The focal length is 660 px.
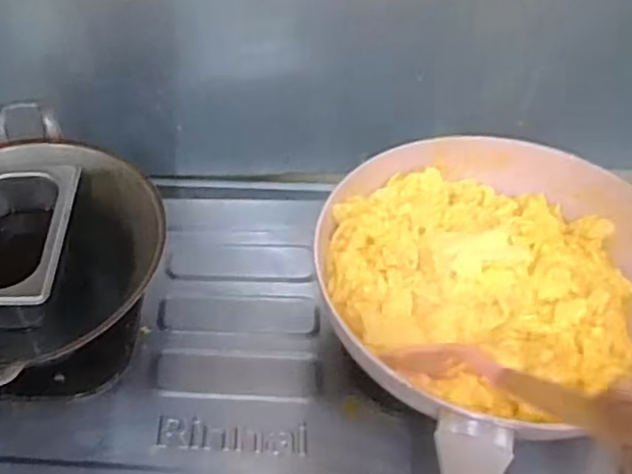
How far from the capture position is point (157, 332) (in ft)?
2.09

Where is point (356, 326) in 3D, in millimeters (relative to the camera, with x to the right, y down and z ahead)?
(32, 75, 560)

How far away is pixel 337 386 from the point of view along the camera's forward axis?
60.4cm

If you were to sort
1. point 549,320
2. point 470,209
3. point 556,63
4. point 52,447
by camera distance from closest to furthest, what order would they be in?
point 52,447 < point 549,320 < point 470,209 < point 556,63

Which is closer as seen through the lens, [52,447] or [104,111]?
[52,447]

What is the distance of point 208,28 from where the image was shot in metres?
0.78

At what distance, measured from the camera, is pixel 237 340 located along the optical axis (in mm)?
645

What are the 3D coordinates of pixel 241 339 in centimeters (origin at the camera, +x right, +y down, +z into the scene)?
(-7.4, 10.2, 64.7)

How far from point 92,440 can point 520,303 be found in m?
0.39

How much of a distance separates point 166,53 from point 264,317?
0.35m

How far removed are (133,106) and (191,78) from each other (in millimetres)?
98

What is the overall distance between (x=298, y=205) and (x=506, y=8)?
0.30 metres

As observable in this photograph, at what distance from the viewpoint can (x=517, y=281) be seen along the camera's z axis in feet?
2.00

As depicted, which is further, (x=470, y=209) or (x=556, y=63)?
(x=556, y=63)

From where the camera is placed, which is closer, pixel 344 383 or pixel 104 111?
pixel 344 383

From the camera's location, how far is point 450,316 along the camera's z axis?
586 millimetres

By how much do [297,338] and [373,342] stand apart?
0.360 ft

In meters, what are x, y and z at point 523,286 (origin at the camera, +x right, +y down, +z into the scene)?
(0.172, 0.045, 0.610)

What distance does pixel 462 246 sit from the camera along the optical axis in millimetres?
613

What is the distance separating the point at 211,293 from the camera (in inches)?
26.87

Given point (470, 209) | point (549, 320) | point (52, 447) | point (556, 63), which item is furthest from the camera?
point (556, 63)

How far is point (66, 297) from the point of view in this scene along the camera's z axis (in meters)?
0.61

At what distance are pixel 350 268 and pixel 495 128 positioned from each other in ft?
1.22
